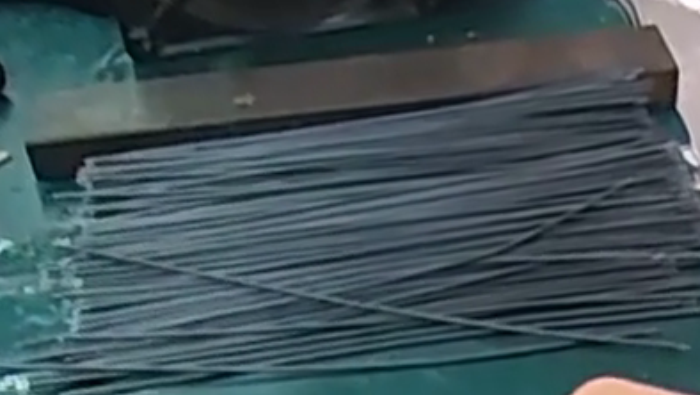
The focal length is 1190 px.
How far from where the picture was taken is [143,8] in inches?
17.07

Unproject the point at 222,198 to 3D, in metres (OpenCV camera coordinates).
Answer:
(-0.038, 0.000, 0.360)

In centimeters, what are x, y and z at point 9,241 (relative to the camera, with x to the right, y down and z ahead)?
(-10.2, 1.3, 36.8)

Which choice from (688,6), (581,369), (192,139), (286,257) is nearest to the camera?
(581,369)

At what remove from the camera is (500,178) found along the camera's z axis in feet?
1.154

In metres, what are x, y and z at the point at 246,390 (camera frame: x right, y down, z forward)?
(-0.027, 0.050, 0.312)

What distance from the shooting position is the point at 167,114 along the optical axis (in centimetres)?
38.7

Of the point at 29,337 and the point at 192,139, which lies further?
the point at 192,139

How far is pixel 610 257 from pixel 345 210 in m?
0.078

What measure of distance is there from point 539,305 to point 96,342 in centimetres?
11.9

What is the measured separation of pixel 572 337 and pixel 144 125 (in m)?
0.156

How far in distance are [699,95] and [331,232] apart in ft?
1.358

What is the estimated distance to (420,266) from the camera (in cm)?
33.1

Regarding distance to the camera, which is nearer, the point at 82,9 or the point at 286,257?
the point at 286,257

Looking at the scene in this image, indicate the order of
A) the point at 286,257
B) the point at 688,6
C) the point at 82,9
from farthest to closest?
the point at 688,6 → the point at 82,9 → the point at 286,257

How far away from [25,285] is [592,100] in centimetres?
18.0

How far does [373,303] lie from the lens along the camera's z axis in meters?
0.324

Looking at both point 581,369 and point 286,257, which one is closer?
point 581,369

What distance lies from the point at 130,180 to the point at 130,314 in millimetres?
56

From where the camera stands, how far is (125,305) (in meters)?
0.330

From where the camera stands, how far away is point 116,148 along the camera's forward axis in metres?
0.382

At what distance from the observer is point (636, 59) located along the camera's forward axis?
38.2 centimetres

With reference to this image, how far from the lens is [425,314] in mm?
321
